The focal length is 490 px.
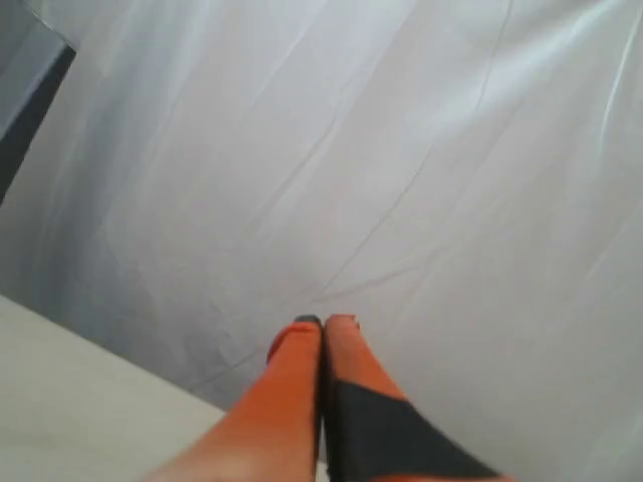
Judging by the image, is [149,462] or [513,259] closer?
[149,462]

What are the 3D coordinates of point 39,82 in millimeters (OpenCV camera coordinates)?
(-542, -263, 968)

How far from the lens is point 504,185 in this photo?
82.3 centimetres

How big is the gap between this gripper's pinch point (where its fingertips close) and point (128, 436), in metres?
0.540

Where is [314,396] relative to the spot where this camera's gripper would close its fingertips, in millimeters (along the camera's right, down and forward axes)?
(-3, -1, -34)

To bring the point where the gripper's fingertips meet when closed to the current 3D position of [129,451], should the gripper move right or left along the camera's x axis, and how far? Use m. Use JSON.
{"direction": "left", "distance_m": 0.209}

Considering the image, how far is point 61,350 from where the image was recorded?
0.634 m

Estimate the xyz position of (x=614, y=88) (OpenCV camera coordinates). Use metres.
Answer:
(0.474, -0.209, 0.805)

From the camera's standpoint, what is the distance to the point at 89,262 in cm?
83.3

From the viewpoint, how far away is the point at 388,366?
873 millimetres

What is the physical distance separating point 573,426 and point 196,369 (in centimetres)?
66.4

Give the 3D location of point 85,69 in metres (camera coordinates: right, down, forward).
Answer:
(-0.378, -0.241, 0.806)

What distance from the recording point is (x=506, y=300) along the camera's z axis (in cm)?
85.0

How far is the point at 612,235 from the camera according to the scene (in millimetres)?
830

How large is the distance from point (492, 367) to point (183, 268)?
560 mm

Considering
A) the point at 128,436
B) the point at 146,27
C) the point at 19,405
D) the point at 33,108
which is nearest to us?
the point at 19,405

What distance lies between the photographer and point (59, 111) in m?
0.810

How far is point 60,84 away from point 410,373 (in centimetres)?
75.7

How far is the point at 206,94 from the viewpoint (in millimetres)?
806

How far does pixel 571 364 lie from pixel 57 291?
880 mm

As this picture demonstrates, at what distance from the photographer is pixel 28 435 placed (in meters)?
0.476

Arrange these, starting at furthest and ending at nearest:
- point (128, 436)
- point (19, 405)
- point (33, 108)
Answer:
1. point (33, 108)
2. point (128, 436)
3. point (19, 405)

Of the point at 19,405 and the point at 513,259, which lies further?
the point at 513,259

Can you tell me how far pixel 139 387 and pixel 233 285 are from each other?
23.3 centimetres

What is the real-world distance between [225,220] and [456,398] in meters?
0.510

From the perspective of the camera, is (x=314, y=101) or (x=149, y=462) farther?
(x=314, y=101)

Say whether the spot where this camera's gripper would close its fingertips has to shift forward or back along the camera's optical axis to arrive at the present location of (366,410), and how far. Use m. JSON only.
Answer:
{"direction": "back", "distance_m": 0.043}
